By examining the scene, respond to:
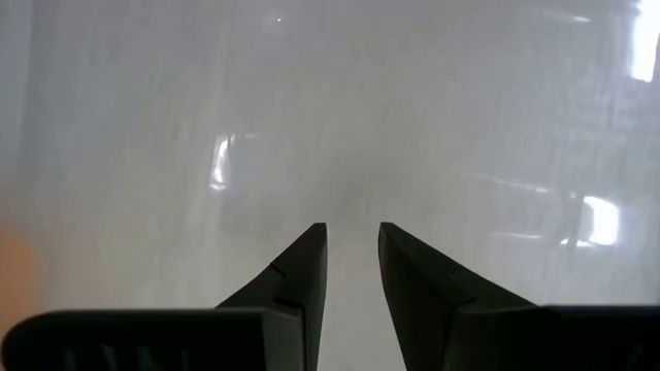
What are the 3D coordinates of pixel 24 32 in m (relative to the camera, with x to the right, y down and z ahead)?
(-0.201, -0.100, 0.221)

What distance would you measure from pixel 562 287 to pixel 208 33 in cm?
34.6

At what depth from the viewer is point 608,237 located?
288 millimetres

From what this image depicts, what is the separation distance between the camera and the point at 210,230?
0.24m

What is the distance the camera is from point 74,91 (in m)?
0.23

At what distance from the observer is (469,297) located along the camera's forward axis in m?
0.06

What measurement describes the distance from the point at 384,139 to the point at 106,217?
0.675 ft

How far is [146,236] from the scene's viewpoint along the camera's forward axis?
234 millimetres

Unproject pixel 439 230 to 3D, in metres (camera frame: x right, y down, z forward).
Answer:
(0.088, 0.037, 0.265)

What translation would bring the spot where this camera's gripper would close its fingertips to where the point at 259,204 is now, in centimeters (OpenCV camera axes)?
(-6.1, -0.3, 13.6)

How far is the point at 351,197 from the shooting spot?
0.835 feet

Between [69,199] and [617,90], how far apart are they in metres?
0.44

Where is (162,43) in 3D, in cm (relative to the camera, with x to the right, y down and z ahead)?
(-11.6, -9.8, 23.3)

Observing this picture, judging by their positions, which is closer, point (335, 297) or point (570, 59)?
point (335, 297)

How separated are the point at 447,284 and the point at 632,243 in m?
0.33

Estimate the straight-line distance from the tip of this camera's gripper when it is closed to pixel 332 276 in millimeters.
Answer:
154

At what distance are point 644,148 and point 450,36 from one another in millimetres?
202

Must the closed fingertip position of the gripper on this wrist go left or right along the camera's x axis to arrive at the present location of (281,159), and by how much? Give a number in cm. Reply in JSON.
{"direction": "left", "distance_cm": 4.5}

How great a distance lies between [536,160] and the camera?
277 mm

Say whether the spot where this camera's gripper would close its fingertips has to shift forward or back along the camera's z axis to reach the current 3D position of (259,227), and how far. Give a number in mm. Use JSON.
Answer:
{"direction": "forward", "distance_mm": 136}

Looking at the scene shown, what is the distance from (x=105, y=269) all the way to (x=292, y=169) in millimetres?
147

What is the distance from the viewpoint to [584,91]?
0.926 ft

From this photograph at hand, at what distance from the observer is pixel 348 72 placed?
253 mm

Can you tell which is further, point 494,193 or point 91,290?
point 494,193

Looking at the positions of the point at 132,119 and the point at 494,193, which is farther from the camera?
the point at 494,193
